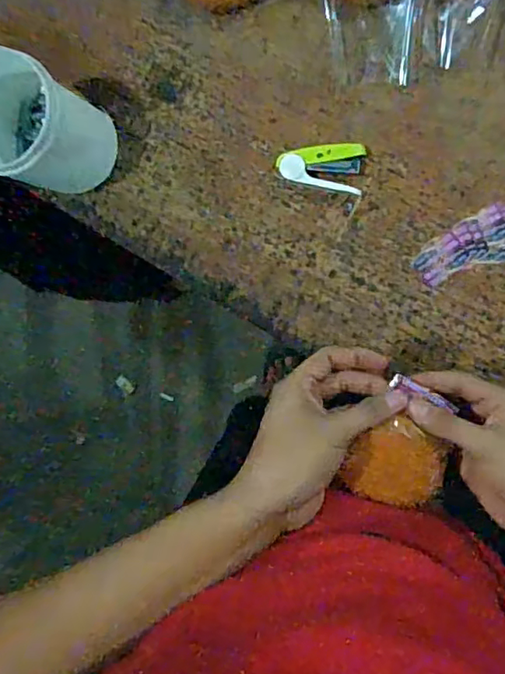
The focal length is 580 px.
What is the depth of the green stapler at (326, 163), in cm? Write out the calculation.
Edge pixels: (276, 159), (361, 170)
Actual size ≈ 8.6 cm
Size in the image = √((361 - 276)² + (170 - 159)²) = 86 px
Distance = focal length × actual size / size in the image = 580 × 8.6 / 86 = 58.0 cm
